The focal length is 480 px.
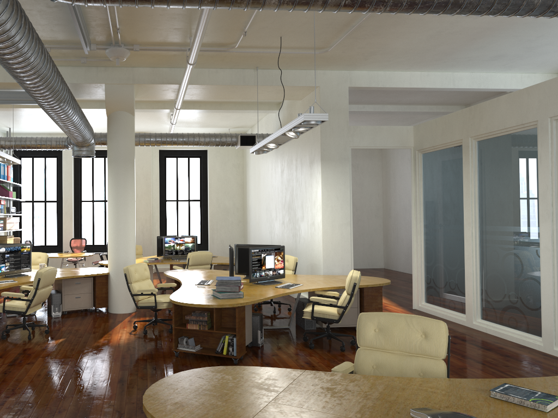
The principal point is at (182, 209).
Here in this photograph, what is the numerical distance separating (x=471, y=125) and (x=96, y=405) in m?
6.75

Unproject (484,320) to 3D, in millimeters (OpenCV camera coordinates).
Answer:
(4533, 1679, 7247)

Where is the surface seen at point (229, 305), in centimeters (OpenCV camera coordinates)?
(54, 111, 556)

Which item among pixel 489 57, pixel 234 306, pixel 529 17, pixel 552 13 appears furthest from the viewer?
pixel 489 57

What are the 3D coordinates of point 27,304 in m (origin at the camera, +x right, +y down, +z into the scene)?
(-2.22, 1.37, 6.93)

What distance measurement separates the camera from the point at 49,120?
43.2 feet

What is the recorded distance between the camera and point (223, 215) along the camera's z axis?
618 inches

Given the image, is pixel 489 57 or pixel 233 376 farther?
pixel 489 57

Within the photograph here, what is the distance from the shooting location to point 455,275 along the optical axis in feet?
26.1

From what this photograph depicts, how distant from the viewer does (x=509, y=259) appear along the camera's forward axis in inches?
267

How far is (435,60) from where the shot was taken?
8.41 metres

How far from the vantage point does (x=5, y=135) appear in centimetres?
1520

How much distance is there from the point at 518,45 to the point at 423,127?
1.81 meters

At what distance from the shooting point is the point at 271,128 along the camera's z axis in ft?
40.4

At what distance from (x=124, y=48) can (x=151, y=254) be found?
8768mm

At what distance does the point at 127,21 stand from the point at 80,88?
256 centimetres

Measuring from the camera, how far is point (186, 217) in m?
23.6

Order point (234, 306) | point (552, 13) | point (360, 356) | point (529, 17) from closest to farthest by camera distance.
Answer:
point (360, 356) < point (552, 13) < point (234, 306) < point (529, 17)

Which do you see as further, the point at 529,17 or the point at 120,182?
the point at 120,182

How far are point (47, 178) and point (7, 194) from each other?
7740 millimetres

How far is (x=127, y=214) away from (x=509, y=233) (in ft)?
19.6

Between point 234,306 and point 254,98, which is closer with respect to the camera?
point 234,306

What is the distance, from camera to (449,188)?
8.08 meters
